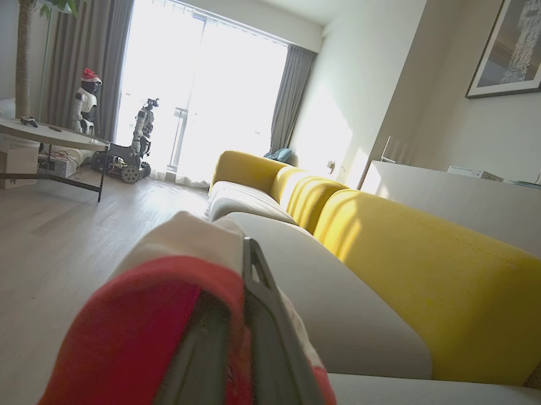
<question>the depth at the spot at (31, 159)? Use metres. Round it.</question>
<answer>about 1.95 m</answer>
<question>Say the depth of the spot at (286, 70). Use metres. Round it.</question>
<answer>about 3.89 m</answer>
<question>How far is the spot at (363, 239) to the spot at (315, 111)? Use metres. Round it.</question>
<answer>about 2.47 m</answer>
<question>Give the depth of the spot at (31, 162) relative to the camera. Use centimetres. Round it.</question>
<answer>about 197 cm</answer>
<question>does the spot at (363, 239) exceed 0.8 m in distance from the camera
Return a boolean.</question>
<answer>true</answer>
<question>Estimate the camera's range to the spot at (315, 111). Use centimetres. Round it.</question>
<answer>about 345 cm</answer>
